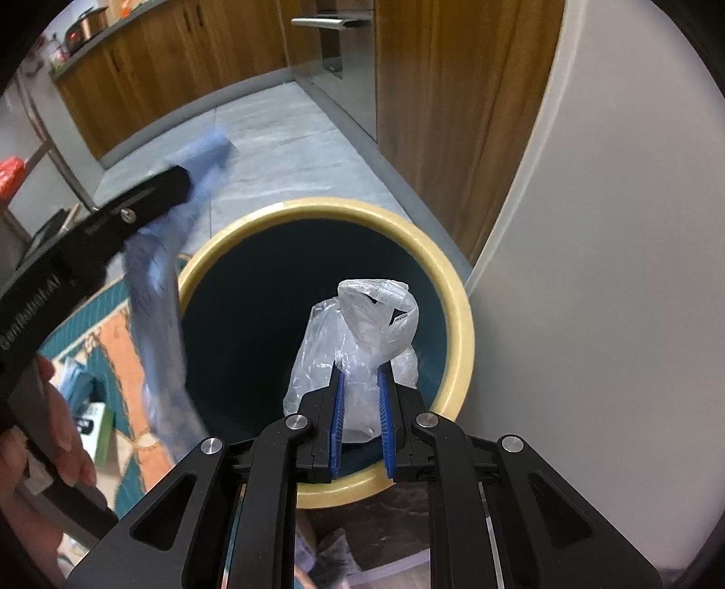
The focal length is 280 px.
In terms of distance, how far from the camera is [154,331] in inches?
3.51

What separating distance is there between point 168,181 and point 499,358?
10.00 inches

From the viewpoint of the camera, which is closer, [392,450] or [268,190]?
[392,450]

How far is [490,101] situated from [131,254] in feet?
1.078

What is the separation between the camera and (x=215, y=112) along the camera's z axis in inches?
40.54

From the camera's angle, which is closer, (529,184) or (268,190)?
(529,184)

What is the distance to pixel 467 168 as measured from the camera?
12.45 inches

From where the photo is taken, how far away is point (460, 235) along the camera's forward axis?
1.325 ft

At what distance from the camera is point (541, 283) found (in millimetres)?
141

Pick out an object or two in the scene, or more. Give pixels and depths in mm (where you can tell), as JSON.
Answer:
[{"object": "crumpled clear plastic bag", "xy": [371, 318]}, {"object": "round bin", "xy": [457, 318], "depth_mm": 194}, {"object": "white wall", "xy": [611, 272]}, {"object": "blurred wrapper", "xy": [158, 318], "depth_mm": 92}, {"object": "small box", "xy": [98, 430]}]

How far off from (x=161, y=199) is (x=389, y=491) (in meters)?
0.439

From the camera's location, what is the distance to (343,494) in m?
0.141

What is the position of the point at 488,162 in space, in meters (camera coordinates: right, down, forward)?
(0.146, -0.159, 0.274)

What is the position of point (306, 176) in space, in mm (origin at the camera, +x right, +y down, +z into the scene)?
(-150, -326, 682)

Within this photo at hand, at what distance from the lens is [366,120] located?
55.1cm

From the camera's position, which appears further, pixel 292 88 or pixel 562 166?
pixel 292 88

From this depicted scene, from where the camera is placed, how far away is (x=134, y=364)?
21.2cm

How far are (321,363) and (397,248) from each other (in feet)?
0.476
